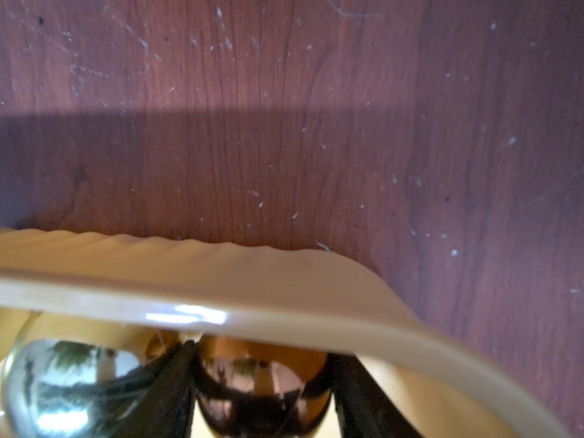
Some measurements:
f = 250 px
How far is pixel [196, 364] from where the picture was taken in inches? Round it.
3 in
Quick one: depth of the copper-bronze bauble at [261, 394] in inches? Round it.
3 in
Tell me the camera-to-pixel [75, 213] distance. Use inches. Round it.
4 in
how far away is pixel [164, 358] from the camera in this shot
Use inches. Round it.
3 in
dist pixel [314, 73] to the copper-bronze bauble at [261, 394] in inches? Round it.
4 in
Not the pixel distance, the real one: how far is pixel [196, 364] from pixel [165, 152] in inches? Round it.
3 in
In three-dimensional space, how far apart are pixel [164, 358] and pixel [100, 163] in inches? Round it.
3 in
